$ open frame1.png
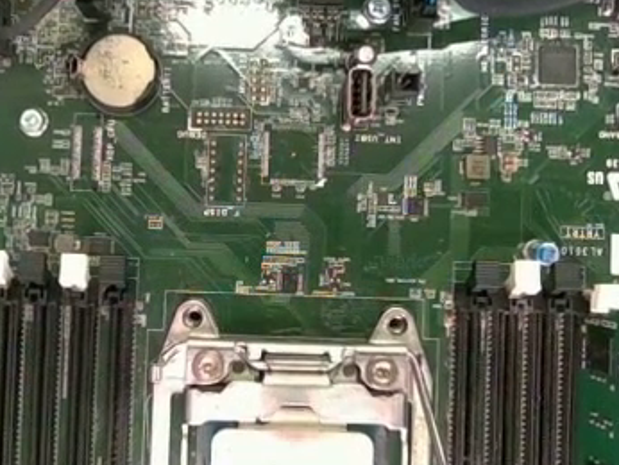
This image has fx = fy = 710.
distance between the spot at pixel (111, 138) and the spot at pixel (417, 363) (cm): 10.3
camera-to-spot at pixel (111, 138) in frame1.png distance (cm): 19.3
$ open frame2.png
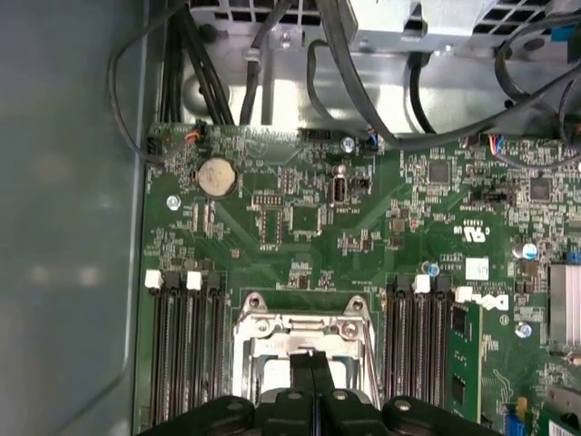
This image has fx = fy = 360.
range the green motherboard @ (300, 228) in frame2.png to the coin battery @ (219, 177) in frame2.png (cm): 5.1
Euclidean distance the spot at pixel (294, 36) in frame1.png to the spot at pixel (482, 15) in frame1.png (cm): 5.4
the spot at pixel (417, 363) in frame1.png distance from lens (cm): 19.3
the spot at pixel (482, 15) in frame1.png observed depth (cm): 20.4
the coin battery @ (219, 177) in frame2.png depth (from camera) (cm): 19.2
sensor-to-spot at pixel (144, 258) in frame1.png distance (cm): 19.3
